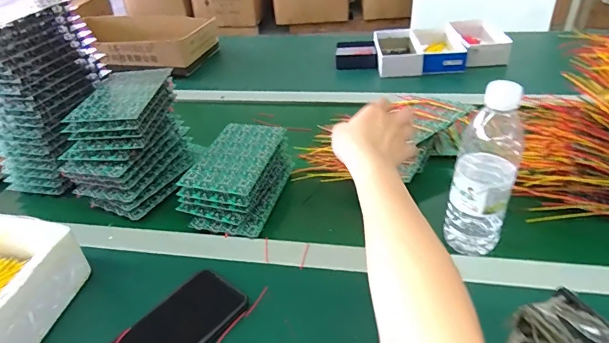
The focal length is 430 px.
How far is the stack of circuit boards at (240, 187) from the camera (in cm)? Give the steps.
Endpoints: (176, 183), (286, 183)
True size: about 16.3 cm
Size in pixels = 286 - 176 = 110 px
Distance from the camera = focal length * true size / size in pixels = 430 * 16.3 / 110 = 63.7 cm
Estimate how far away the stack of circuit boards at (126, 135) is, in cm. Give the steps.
Endpoints: (132, 71), (132, 220)
True size: about 23.0 cm
Size in pixels = 220 - 71 = 149 px
Distance from the camera = focal length * true size / size in pixels = 430 * 23.0 / 149 = 66.4 cm
